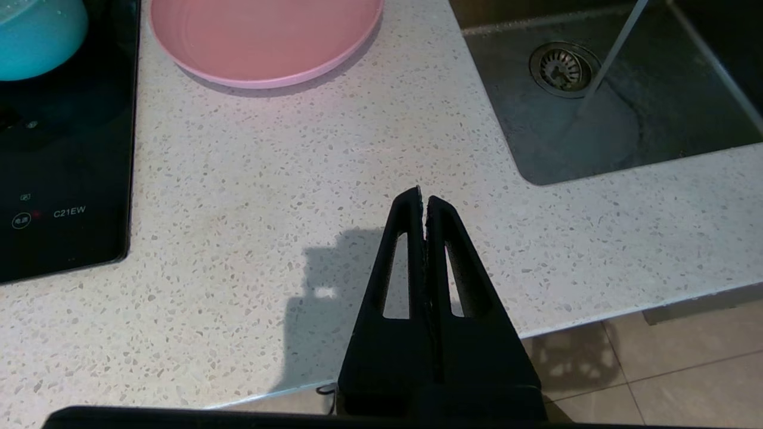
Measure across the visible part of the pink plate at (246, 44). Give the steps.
Actual size ≈ 16.0 cm
Edge pixels: (160, 44), (361, 44)
Size in pixels = 361 - 160 = 201 px
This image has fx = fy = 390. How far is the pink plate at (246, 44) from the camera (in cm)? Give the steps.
Distance = focal length * actual size / size in pixels = 390 * 16.0 / 201 = 31.0 cm
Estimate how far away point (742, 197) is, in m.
0.29
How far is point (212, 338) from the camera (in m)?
0.25
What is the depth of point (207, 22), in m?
0.35
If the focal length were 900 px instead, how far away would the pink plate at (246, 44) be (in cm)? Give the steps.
Distance = focal length * actual size / size in pixels = 900 * 16.0 / 201 = 71.6 cm
